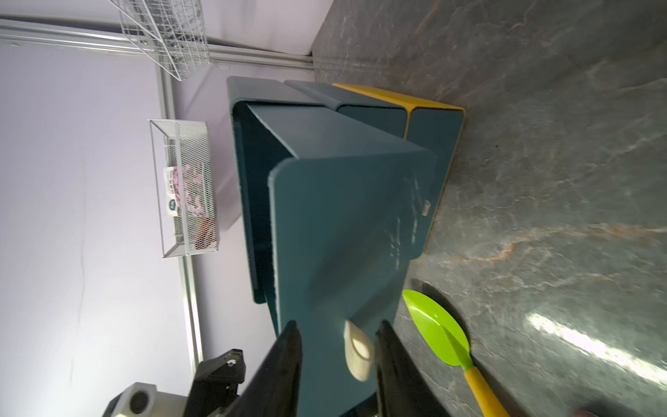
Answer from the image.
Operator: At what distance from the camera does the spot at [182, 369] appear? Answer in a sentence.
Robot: The depth of the spot at [182, 369] is 0.619 m.
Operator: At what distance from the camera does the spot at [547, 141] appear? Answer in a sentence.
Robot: The depth of the spot at [547, 141] is 0.184 m.
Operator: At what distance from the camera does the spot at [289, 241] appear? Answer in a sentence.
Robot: The depth of the spot at [289, 241] is 0.083 m.
